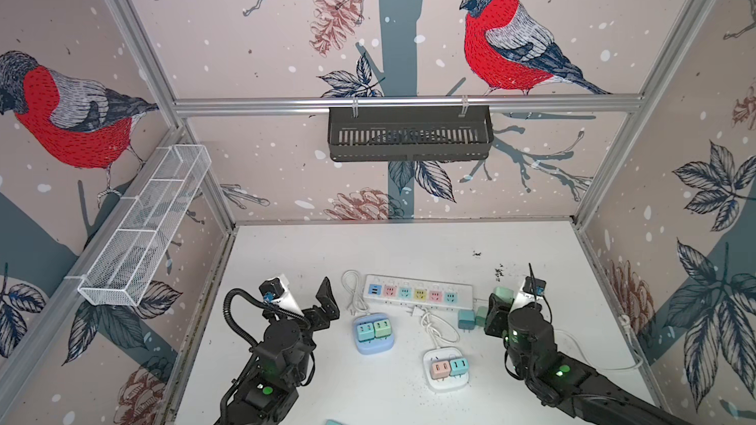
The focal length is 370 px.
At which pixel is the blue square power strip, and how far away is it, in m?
(382, 346), 0.931 m
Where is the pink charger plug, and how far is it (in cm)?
(440, 370), 83.0 cm
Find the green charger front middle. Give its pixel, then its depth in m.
(380, 328), 0.903 m
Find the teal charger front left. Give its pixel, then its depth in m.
(365, 331), 0.893 m
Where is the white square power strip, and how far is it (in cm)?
(445, 367), 83.2 cm
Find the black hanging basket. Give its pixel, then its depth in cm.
(362, 134), 108.2 cm
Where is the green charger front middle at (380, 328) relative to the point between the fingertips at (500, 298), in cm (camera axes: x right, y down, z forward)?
-26.8, 8.4, 7.8
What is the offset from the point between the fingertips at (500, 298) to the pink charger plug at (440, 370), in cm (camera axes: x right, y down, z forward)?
-13.3, 16.3, 0.5
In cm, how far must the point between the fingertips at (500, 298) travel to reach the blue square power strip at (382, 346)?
31.3
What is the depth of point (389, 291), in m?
1.025
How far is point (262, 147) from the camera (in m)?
1.069
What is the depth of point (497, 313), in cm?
71.9
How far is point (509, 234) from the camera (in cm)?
121.3
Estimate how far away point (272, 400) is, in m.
0.579
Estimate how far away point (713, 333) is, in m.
0.750
